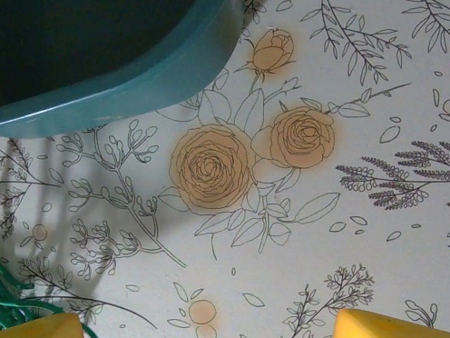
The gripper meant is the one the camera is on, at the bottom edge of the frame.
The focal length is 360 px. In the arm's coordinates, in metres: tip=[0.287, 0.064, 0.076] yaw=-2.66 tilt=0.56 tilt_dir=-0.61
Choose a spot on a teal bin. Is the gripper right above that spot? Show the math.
Teal bin: pixel (24, 57)
Going straight down, the gripper lands at: (247, 282)
Error right in the image ≈ -0.111 m
Error up in the image ≈ 0.112 m
Image right, in the arm's axes = (cos(yaw), sin(yaw)) = (cos(-2.66), sin(-2.66)) = (-0.886, -0.463)
Image up, in the arm's axes = (-sin(yaw), cos(yaw)) = (0.463, -0.886)
Move = error right * image right + error up * image up = -0.111 * (-0.886, -0.463) + 0.112 * (0.463, -0.886) = (0.150, -0.048) m
New position = tip + move = (0.287, 0.064) + (0.150, -0.048) = (0.437, 0.016) m
Length of the move = sqrt(0.150^2 + (-0.048)^2) = 0.157 m
Lined up (within 0.02 m)? 0.157 >= 0.02, so no
